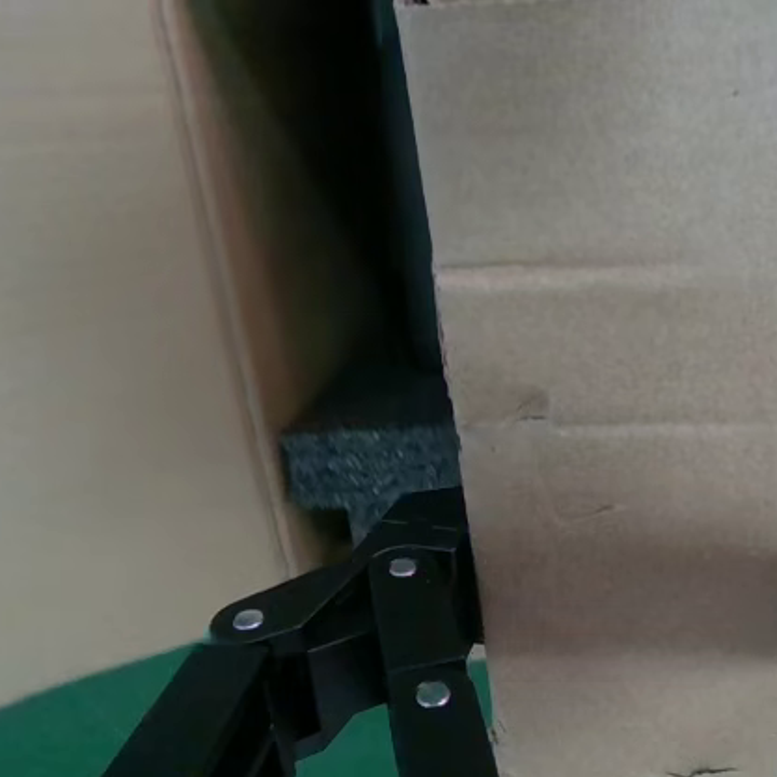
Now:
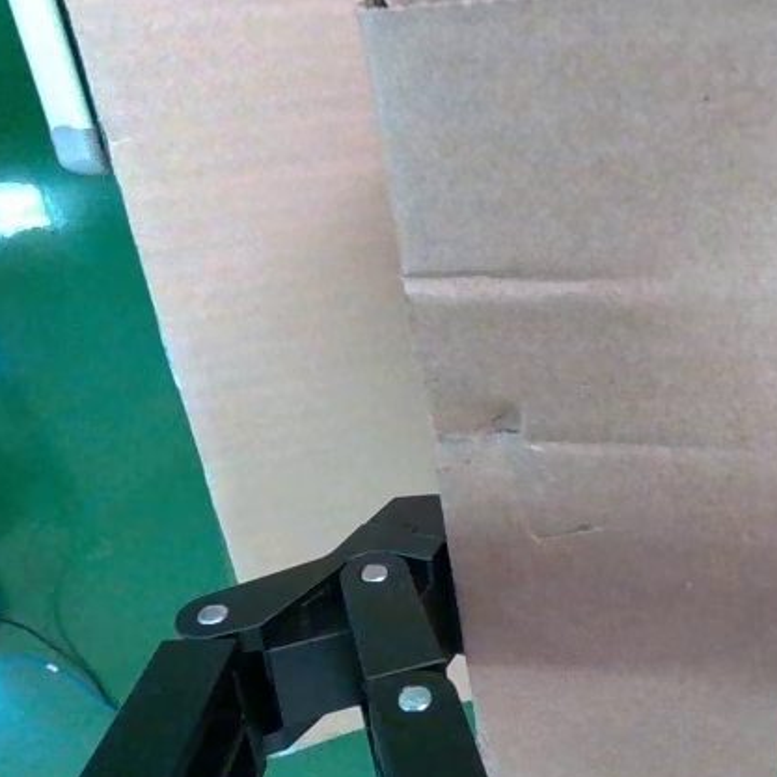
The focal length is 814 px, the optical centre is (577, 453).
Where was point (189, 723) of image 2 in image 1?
on the gripper
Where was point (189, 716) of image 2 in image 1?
on the gripper
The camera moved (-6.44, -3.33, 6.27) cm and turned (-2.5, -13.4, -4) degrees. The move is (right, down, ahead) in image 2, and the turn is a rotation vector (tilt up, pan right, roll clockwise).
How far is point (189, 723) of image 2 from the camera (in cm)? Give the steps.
Match in image 1: it moves with the camera, so can't triangulate
Estimated depth: about 9.3 cm
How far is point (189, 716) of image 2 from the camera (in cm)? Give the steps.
Match in image 1: it moves with the camera, so can't triangulate
Estimated depth: about 9.4 cm
